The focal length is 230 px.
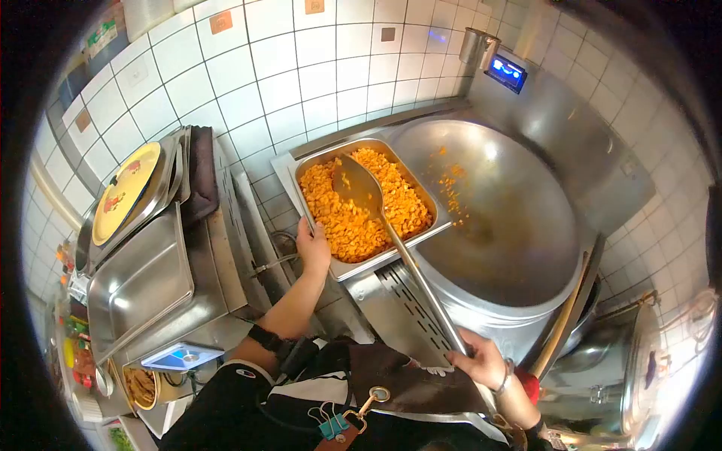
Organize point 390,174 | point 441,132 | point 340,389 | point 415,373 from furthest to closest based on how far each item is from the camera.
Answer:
point 441,132 → point 390,174 → point 415,373 → point 340,389

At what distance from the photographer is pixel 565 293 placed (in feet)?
1.838

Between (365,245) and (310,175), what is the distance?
0.237 metres

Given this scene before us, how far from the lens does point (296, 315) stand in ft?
1.072

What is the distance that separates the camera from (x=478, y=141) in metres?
0.917

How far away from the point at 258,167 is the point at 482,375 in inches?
40.36

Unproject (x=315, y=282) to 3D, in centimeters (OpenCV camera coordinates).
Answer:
(-9.5, 7.6, 37.1)

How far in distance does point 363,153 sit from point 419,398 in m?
0.531

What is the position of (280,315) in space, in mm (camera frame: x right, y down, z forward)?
(-143, 121, 322)

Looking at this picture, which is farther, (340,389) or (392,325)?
(392,325)

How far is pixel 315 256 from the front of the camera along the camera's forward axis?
0.391 meters

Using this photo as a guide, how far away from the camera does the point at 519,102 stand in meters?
1.053

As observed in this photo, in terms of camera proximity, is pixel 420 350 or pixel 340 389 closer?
pixel 340 389

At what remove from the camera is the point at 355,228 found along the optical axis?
0.463 metres

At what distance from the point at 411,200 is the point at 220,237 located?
39.2 cm

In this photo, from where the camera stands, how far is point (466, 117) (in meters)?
1.124

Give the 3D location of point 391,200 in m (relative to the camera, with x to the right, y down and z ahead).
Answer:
(0.039, -0.079, 0.482)

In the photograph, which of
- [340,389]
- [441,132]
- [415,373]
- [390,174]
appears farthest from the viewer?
[441,132]

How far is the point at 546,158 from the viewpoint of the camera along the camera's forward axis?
1.005 meters

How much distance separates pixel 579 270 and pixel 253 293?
1013 mm

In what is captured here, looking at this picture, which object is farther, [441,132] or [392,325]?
[441,132]

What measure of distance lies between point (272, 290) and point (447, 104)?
1.254 meters

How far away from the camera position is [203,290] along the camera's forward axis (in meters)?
0.264
